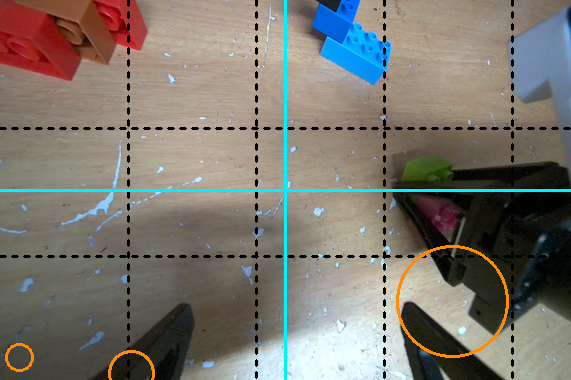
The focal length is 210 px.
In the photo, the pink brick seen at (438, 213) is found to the right of the gripper.
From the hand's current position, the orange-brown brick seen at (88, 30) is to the left.
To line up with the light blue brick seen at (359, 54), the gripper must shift right.
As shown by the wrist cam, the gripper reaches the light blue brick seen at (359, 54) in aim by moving up.
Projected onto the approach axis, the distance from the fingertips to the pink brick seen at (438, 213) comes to 73 millimeters.
